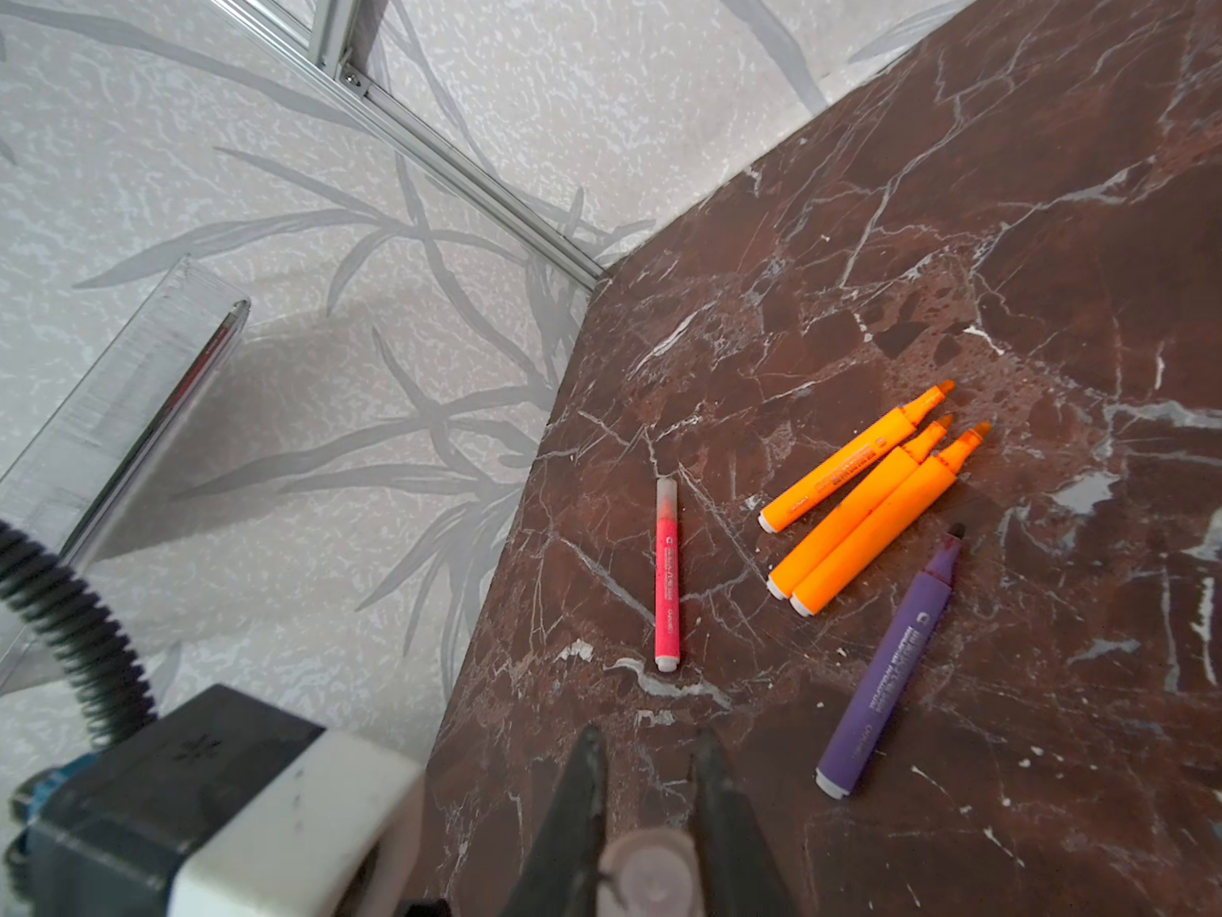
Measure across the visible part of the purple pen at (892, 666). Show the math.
Real size ≈ 12.2 cm
Edge pixels: (827, 793), (964, 528)
Size in pixels = √((964 − 827)² + (793 − 528)²) = 298 px
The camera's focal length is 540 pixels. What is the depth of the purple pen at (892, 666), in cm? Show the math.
Depth = focal length × real size / size in pixels = 540 × 12.2 / 298 = 22.1 cm
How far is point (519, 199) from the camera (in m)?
0.74
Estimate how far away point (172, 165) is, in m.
0.54
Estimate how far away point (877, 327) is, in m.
0.33
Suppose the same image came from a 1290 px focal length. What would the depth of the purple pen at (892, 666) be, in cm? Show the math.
Depth = focal length × real size / size in pixels = 1290 × 12.2 / 298 = 52.8 cm
